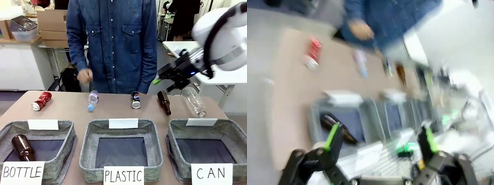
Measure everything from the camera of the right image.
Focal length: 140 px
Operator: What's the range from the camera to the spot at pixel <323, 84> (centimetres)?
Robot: 60.8 cm
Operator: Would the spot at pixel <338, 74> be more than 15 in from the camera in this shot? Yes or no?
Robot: yes
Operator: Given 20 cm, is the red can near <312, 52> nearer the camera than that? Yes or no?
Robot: no
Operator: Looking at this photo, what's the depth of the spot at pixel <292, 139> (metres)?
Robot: 0.430 m
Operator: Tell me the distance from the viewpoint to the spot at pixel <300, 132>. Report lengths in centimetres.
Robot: 46.5 cm
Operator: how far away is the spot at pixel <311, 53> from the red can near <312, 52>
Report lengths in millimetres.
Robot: 7 mm
